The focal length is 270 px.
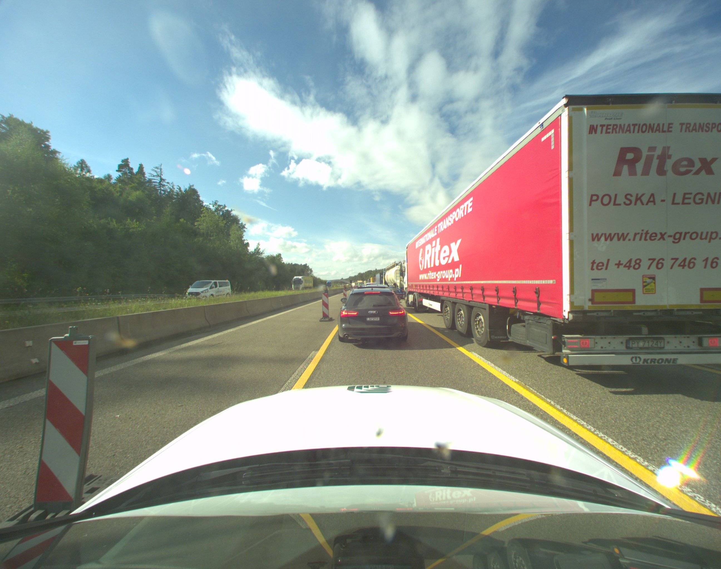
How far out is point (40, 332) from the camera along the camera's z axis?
512 cm

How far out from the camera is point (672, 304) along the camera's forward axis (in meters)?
3.40

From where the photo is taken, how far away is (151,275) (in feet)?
113

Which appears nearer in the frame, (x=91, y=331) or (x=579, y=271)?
(x=579, y=271)

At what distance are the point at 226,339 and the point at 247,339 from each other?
2.28ft

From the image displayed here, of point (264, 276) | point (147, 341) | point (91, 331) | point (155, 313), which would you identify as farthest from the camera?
point (264, 276)

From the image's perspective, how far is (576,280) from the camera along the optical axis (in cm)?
346

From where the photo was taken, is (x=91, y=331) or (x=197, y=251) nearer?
(x=91, y=331)

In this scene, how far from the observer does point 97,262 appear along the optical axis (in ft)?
96.5

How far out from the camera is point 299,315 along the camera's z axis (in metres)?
13.9

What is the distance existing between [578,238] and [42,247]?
112ft

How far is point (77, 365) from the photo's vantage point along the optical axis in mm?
5551

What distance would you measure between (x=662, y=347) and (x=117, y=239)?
45.9 metres

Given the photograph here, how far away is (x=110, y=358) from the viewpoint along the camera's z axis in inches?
238

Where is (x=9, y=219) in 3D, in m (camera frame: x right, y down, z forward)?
(-26.84, -4.73, 20.31)

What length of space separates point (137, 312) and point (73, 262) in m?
25.8

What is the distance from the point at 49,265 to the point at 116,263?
647 cm

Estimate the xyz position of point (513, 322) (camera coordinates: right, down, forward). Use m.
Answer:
(3.27, 0.87, 5.96)

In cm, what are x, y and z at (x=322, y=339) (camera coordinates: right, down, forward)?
(-123, 158, 762)

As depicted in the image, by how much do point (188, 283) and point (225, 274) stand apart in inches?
375

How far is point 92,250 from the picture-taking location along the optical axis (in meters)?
25.8

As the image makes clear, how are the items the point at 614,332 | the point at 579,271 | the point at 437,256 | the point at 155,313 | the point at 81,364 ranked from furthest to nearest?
1. the point at 437,256
2. the point at 155,313
3. the point at 81,364
4. the point at 614,332
5. the point at 579,271

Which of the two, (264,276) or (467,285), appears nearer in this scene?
(467,285)
